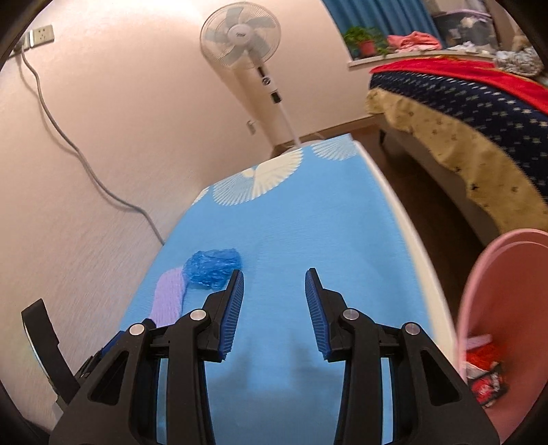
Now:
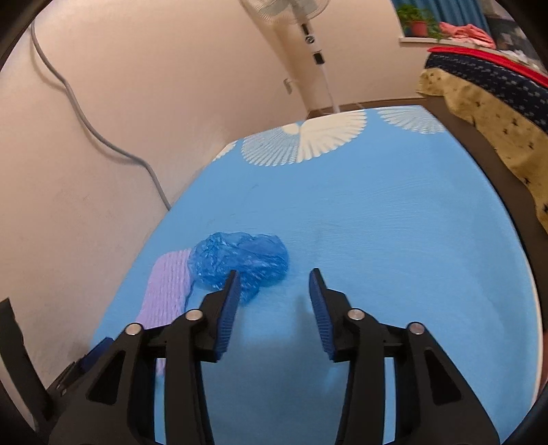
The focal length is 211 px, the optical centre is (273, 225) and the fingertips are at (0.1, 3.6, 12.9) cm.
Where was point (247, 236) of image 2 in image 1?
[217, 251]
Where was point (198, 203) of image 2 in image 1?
[184, 237]
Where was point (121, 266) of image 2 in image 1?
[132, 287]
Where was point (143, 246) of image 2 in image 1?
[147, 271]
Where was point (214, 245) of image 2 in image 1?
[197, 258]
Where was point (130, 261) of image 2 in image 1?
[138, 283]
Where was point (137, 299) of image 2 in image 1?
[147, 307]
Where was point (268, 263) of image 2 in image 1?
[229, 263]
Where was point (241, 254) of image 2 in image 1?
[213, 260]
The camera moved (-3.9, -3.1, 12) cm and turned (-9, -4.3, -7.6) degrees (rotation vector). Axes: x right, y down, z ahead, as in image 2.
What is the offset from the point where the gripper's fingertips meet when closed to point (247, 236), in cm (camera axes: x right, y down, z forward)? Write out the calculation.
In image 1: (217, 251)
Lens distortion: small
With the camera's turn undone = (217, 251) rotated by (9, 4.3, 7.6) degrees = (233, 211)
Shift in y = 211 − 236 = -25 px
Pixels from centre = 211 − 225 = -14 px
Depth = (focal length × move down − pixels from centre × move ahead) / shift = (211 × (-3.1) − (-14) × 12) / (-25) = (-654.1 − (-168)) / (-25) = -486.1 / (-25) = 19.4 cm
Right of the camera = (x − centre x) × depth / focal length = (247 − 273) × 19.4 / 211 = -2.4 cm
Down from the camera = (y − centre y) × depth / focal length = (236 − 225) × 19.4 / 211 = 1.0 cm
From the fingertips = (right, down, depth) − fingertips = (-2.4, 1.0, 19.4) − (0.1, 3.6, 12.9) = (-2.5, -2.6, 6.5) cm
If I closed now, would that point be between the fingertips? no
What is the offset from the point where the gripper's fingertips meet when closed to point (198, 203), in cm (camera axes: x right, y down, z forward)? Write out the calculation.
In image 1: (184, 237)
Lens distortion: too large to triangulate
Estimated depth ≈ 31.8 cm
Right of the camera ≈ -12.0 cm
Down from the camera ≈ -3.4 cm
From the fingertips = (right, down, depth) − fingertips = (-12.0, -3.4, 31.8) − (0.1, 3.6, 12.9) = (-12.1, -7.0, 18.9) cm
If I closed now, would that point be between the fingertips? no
